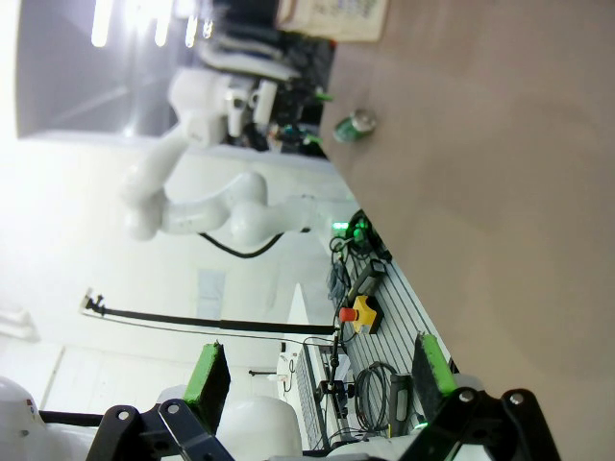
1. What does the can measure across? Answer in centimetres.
about 5.1 cm
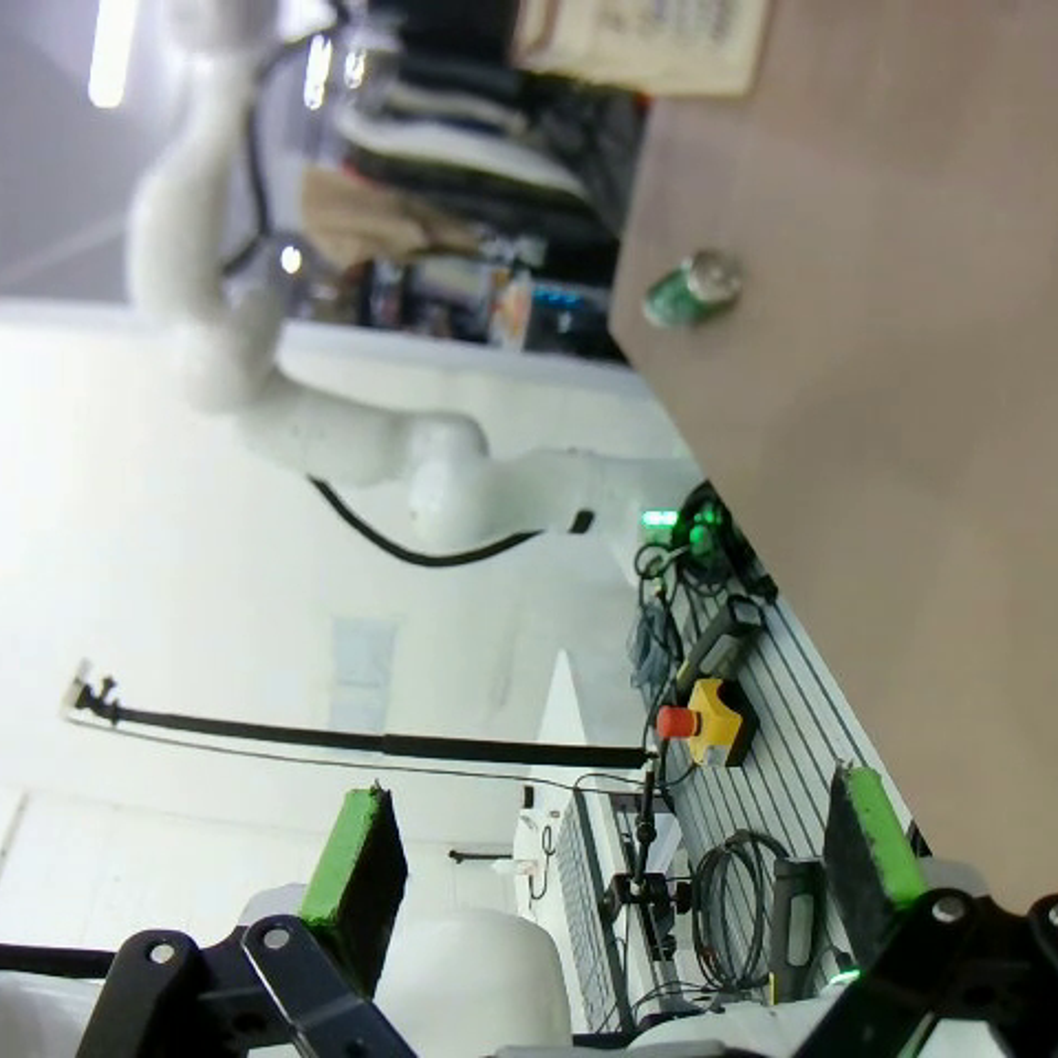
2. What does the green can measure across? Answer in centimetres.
about 5.6 cm
